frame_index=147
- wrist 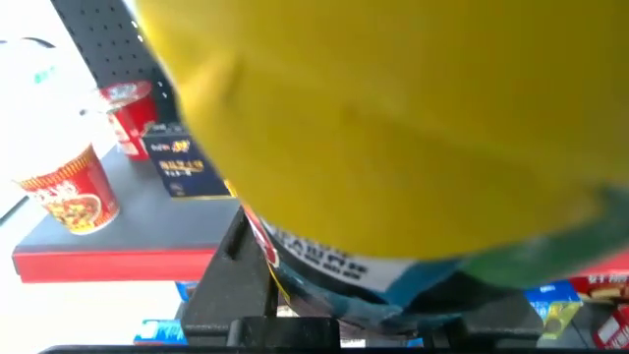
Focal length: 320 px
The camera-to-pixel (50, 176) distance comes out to thirty-four centimetres.
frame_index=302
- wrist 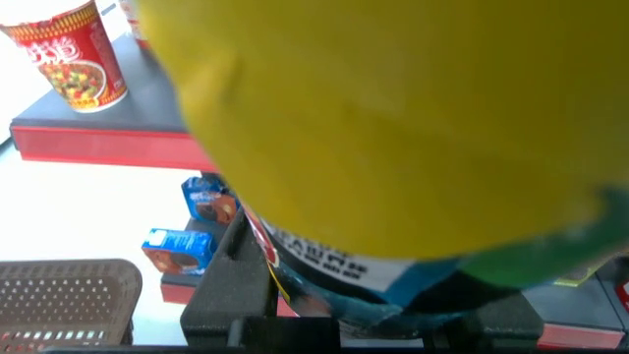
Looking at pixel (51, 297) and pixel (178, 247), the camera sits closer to pixel (51, 297).
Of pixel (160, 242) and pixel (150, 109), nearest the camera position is pixel (150, 109).
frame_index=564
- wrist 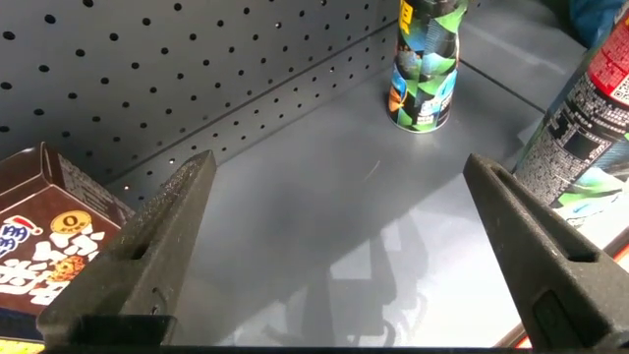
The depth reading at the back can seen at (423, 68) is twenty-eight centimetres.
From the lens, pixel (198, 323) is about twenty-seven centimetres away.
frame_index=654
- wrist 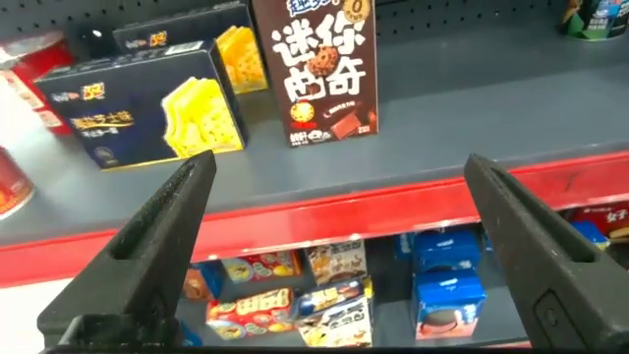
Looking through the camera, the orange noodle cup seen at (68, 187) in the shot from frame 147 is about thirty-six centimetres away.
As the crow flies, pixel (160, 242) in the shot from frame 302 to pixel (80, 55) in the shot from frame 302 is forty centimetres.
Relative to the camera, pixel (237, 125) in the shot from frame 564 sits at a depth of thirty-four centimetres.
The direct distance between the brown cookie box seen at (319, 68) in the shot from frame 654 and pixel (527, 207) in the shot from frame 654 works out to twenty centimetres.
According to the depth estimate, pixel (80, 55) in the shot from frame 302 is thirty-one centimetres from the camera.
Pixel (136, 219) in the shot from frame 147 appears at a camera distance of forty-one centimetres.
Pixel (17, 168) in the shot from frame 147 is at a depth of thirty-four centimetres.
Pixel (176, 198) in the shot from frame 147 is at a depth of forty-four centimetres.
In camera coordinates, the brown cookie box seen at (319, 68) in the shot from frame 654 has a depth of twenty-six centimetres.
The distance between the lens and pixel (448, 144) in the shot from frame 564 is thirty-four centimetres.
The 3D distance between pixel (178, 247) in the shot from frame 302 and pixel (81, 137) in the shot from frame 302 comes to thirty-two centimetres.
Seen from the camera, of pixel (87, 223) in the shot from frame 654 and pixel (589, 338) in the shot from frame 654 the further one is pixel (87, 223) in the shot from frame 654.
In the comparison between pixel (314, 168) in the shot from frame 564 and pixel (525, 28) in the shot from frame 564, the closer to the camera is pixel (314, 168) in the shot from frame 564.
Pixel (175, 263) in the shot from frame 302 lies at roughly sixty-three centimetres from the camera.
